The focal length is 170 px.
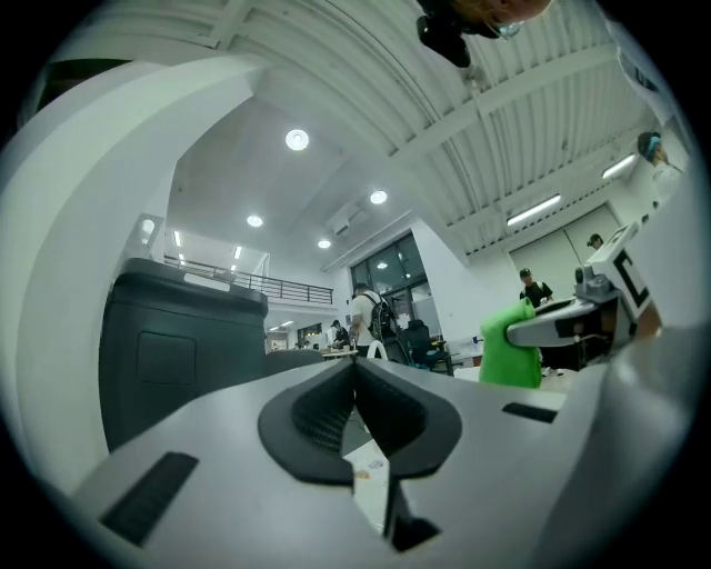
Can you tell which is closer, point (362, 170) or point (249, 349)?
point (249, 349)

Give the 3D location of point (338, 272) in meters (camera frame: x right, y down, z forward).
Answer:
(-0.627, -0.285, 7.207)

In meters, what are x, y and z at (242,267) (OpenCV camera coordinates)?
(-3.745, -0.411, 5.103)

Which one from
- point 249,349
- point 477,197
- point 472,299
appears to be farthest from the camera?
point 472,299

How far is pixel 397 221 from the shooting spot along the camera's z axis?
5299 millimetres

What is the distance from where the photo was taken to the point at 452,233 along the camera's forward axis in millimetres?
2897

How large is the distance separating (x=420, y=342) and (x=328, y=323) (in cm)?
451.9

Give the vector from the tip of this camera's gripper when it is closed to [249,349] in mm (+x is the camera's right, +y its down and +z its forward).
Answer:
(-341, 173, 357)

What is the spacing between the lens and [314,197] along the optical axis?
4.431 m

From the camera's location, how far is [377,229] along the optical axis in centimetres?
563.3

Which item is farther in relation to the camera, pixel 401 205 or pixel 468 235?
pixel 401 205

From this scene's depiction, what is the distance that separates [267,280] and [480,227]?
6198 millimetres

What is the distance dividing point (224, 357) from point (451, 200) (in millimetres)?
2971

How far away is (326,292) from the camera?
6.900 meters

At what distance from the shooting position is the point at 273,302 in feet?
16.870

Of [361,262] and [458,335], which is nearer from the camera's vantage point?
[458,335]

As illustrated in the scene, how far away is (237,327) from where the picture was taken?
454 millimetres

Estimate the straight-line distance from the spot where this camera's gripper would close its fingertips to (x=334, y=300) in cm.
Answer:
696.5

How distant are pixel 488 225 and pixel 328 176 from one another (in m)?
3.912

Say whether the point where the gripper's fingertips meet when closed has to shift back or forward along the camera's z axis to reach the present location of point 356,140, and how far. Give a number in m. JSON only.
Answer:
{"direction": "forward", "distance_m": 1.062}

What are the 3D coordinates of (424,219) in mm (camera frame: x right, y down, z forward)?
(1036, -861, 2219)

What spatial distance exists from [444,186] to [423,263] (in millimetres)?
3155

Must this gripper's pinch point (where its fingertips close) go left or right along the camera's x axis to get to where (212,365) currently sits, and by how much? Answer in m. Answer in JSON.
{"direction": "left", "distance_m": 0.390}

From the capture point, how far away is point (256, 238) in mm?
5270

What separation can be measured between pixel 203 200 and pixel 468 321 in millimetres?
7931

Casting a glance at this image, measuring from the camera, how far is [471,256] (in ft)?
12.923

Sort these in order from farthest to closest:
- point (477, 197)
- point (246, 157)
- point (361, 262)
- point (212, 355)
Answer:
point (361, 262), point (246, 157), point (477, 197), point (212, 355)
